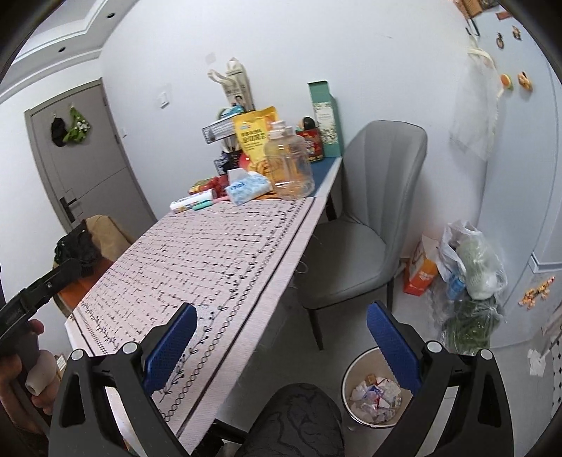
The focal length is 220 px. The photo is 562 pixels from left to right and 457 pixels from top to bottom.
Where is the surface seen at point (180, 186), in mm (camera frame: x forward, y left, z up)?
(1543, 798, 432)

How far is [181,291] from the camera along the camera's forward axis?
41.7 centimetres

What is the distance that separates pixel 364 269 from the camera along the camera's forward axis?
28.80 inches

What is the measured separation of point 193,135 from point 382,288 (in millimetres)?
1502

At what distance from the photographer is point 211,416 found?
203 mm

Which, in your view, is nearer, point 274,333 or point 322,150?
point 322,150

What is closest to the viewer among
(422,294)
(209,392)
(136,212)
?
(209,392)

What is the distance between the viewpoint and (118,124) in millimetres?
1359

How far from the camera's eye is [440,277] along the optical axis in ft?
2.819

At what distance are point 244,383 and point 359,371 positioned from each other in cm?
64.6

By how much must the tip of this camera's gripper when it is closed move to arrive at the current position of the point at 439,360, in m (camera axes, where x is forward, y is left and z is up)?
(-0.075, -0.057, -0.008)

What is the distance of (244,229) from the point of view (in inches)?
22.14

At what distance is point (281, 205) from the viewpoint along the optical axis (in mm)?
618

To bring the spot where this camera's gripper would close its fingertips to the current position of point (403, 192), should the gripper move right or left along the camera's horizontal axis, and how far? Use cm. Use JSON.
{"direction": "right", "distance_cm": 33.9}

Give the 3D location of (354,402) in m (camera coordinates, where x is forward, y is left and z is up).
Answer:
(0.557, -0.254, -0.555)

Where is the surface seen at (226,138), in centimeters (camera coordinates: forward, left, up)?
(98.1, 27.6, 51.7)

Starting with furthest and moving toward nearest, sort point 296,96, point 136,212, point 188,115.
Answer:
point 136,212 → point 188,115 → point 296,96

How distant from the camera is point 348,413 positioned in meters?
0.385

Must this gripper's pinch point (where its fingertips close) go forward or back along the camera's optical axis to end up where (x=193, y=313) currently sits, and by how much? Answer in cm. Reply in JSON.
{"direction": "back", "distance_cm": 2.7}

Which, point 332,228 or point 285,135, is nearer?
point 285,135

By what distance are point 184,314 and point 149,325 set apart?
365 millimetres

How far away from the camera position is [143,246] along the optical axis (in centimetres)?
66.5

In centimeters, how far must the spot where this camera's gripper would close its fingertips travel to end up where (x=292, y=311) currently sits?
113.4

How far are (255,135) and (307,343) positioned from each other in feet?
3.241

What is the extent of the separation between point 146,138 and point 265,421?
1.906 m

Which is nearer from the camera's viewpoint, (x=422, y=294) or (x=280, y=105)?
(x=280, y=105)

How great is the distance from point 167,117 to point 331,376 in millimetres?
1836
